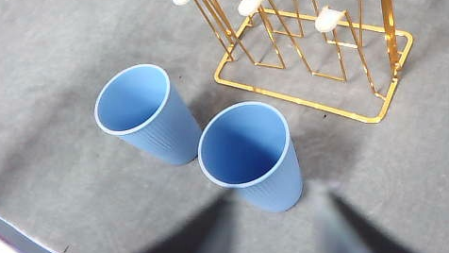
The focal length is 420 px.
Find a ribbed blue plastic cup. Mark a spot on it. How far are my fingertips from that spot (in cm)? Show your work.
Where the fingertips would meet: at (283, 194), depth ≈ 13.4 cm
Ribbed blue plastic cup: at (248, 156), depth ≈ 43.0 cm
Ahead = object depth - fingertip depth = 43.0 - 13.4 = 29.6 cm
Right of the fingertips ≈ -3.6 cm
Down from the fingertips ≈ 1.8 cm
Total distance = √(ahead² + right² + down²) = √(29.6² + (-3.6)² + 1.8²) = 29.9 cm
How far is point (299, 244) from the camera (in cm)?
41.5
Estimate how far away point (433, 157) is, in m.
0.42
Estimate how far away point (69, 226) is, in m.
0.49
